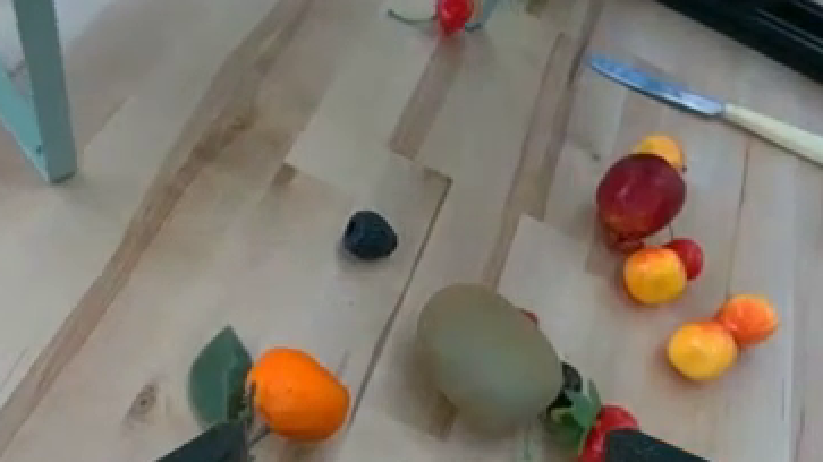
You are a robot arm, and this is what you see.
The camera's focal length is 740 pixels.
Measured from the camera, the orange fruit at <300, 392> is 11 inches away.
Measured across, the brown kiwi at <490, 352> comes to 3 inches.
The vector from the orange fruit at <300, 392> to the brown kiwi at <490, 352> has a length of 3 inches.
From where the picture was taken, the brown kiwi at <490, 352> is about 13 inches away.
